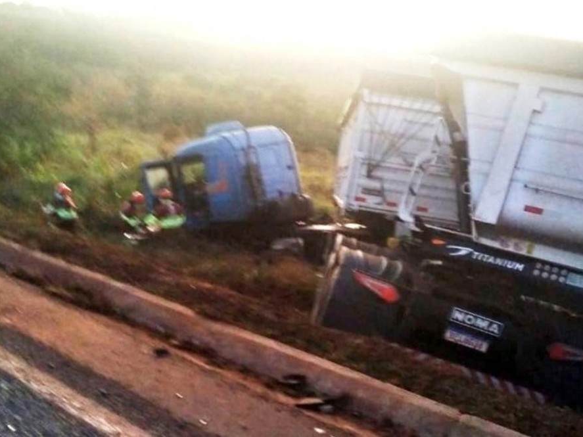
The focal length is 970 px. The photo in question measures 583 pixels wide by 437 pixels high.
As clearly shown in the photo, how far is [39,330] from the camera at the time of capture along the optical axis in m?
7.10

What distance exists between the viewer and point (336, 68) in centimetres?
4350

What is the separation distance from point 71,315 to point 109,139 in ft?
46.0

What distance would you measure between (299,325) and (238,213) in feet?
19.7

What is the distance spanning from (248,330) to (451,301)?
1585mm

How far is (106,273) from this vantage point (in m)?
9.54

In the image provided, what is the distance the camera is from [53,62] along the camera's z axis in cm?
3292

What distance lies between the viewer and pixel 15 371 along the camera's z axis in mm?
5993

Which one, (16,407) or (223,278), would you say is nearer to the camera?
(16,407)

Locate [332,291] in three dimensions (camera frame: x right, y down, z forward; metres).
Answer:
(0.33, 0.58, 7.79)

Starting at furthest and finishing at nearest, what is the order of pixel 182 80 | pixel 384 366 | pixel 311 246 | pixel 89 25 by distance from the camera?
pixel 89 25
pixel 182 80
pixel 311 246
pixel 384 366

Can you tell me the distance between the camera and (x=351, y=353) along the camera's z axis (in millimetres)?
7157

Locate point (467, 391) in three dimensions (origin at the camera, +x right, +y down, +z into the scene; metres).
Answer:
(1.19, 1.18, 6.60)

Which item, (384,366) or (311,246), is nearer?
(384,366)

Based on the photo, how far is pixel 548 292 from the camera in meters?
8.79

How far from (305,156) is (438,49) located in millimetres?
15137

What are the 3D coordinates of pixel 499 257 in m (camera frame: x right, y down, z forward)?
(1.87, 0.35, 8.76)

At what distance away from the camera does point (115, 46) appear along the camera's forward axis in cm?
4252

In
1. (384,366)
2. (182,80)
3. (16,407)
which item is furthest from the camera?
(182,80)

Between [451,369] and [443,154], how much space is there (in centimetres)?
290

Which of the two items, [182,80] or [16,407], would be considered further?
[182,80]

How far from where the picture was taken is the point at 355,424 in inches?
234

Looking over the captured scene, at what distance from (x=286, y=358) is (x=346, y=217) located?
5850mm
